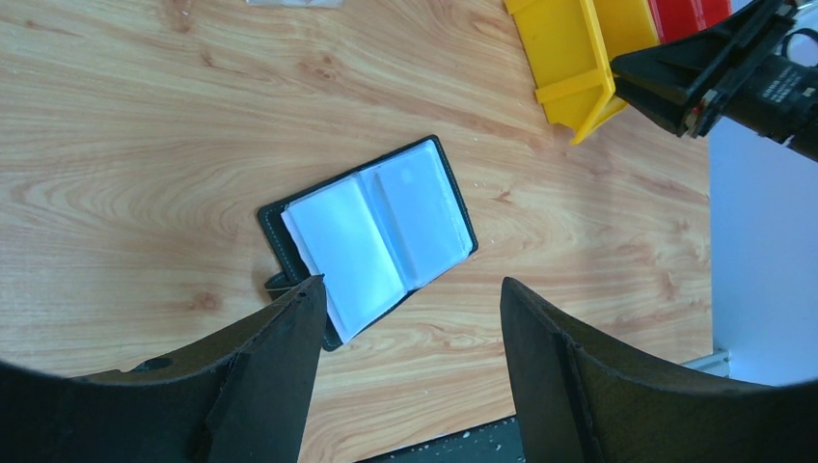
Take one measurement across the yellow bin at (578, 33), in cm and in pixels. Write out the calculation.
Physical span ≈ 13.1 cm
Opposite edges: (534, 74), (656, 33)
Span in the image = √((656 − 534)² + (74 − 33)²) = 129 px
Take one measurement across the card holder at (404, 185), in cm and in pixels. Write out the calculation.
Physical span ≈ 10.2 cm
Opposite edges: (336, 175), (393, 308)
Span in the image = √((393 − 336)² + (308 − 175)²) = 145 px
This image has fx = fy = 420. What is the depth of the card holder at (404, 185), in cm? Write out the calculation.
Distance from the camera = focal length × physical span / span in the image = 420 × 10.2 / 145 = 29.5 cm
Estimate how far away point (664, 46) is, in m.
0.37
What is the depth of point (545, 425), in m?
0.10
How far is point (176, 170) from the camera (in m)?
0.23
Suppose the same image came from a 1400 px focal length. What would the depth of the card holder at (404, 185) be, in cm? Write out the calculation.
Distance from the camera = focal length × physical span / span in the image = 1400 × 10.2 / 145 = 98.5 cm
